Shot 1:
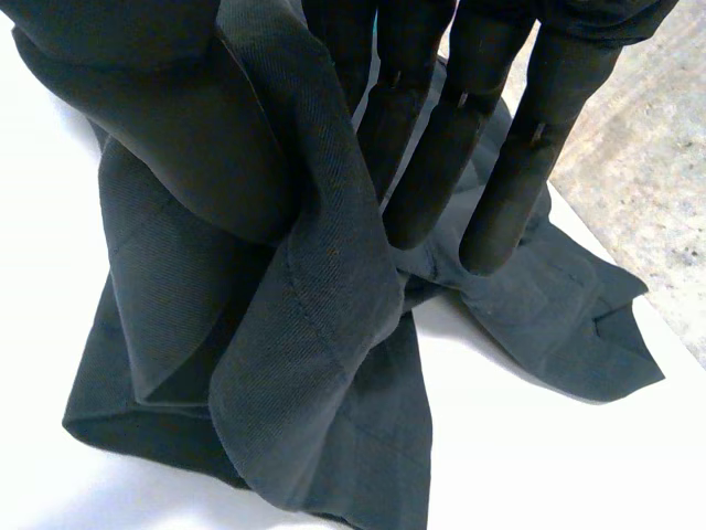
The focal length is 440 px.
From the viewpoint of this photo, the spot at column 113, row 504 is 14.5 centimeters away.
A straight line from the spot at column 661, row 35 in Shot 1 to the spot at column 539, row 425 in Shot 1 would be 54.1 centimeters long.
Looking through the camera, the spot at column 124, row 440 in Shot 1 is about 15.1 centimeters away.
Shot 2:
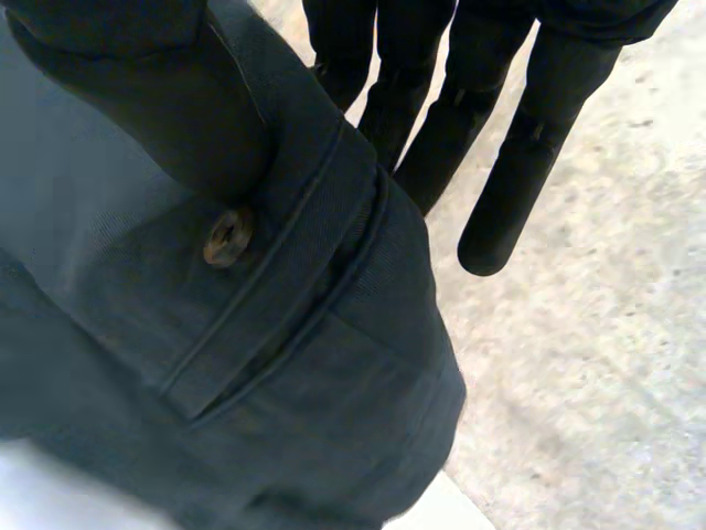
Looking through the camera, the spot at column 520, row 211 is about 12.2 centimeters away.
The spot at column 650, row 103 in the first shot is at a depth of 55.9 centimeters.
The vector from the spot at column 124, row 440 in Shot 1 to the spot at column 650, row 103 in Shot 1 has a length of 67.8 centimeters.
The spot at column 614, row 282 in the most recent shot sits 59.3 centimeters from the camera.
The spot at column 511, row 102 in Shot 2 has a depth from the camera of 64.6 centimeters.
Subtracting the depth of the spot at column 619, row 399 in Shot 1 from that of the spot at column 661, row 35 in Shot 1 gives 18.7 centimeters.
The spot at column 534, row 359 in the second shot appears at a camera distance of 64.0 centimeters.
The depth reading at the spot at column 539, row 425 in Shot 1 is 28.3 centimeters.
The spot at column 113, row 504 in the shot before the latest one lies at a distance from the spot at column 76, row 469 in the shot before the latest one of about 1.7 centimeters.
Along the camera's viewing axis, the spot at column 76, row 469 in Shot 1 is 14.6 centimeters out.
